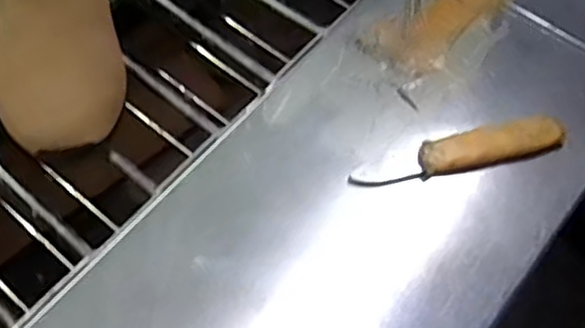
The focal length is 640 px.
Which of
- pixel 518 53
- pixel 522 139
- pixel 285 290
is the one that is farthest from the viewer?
pixel 518 53

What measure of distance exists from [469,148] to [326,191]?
10.8 cm

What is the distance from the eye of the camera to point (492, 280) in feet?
1.421

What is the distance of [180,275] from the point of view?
0.434m

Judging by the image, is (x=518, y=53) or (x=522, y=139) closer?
(x=522, y=139)

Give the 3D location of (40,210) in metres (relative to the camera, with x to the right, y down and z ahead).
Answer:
(-0.195, 0.036, 0.494)

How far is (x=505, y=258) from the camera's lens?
1.449 feet

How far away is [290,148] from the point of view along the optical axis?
480mm

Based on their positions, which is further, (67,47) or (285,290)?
(67,47)

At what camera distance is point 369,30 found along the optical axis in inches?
20.98

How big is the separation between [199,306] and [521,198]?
242 mm

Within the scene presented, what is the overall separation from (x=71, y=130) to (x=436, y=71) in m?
0.287

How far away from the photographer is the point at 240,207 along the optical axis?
0.455 metres

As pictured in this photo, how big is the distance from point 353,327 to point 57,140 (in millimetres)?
252

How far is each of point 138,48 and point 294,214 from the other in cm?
62.9

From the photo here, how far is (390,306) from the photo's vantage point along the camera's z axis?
42.3 cm

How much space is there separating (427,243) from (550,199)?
0.326 ft

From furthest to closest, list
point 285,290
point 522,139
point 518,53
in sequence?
point 518,53
point 522,139
point 285,290

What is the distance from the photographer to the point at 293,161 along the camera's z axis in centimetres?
47.6

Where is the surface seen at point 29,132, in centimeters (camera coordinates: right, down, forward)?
(-19.6, -2.4, 47.4)

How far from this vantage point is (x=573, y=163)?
0.472 m

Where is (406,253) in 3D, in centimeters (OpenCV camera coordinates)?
(7.9, 6.2, 44.1)
